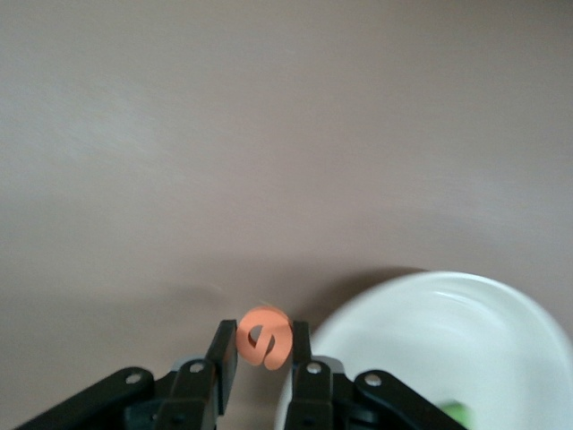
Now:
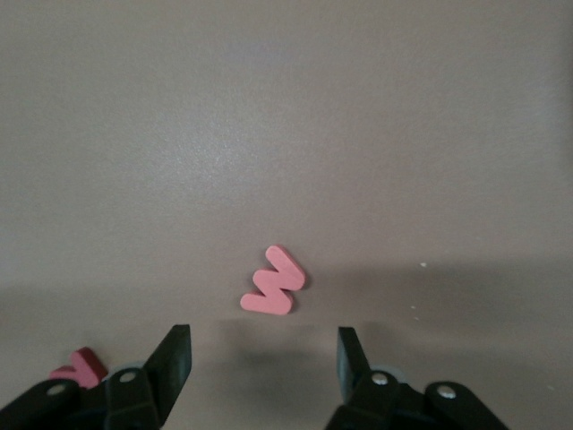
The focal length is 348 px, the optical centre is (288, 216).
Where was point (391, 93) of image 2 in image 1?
[123, 348]
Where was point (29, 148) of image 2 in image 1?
out of view
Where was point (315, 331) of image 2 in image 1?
out of view
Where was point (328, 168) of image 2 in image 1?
[53, 396]
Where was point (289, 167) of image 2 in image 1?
[18, 388]
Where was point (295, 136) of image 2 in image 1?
[32, 363]
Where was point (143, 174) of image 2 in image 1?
out of view
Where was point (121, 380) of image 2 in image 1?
on the gripper
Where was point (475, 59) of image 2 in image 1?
[194, 340]
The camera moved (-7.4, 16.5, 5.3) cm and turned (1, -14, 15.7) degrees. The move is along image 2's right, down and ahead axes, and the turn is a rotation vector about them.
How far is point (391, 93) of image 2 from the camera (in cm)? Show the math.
In image 1: (123, 348)
Lens distortion: small
With the camera's turn undone = (123, 348) rotated by (-1, 14, -15.7) degrees = (255, 372)
Parallax in y = 372 - 93 = 279 px
Pixels from centre = 372 - 216 = 156 px
Depth = (focal length * move down - pixels from centre * move ahead) / parallax = (348 * 16.5 - 156 * 5.3) / 279 = (5742 - 826.8) / 279 = 4915.2 / 279 = 17.6 cm
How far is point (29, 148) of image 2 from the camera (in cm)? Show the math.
In image 1: out of view, so can't triangulate
Depth by eye ~ 20.0 cm
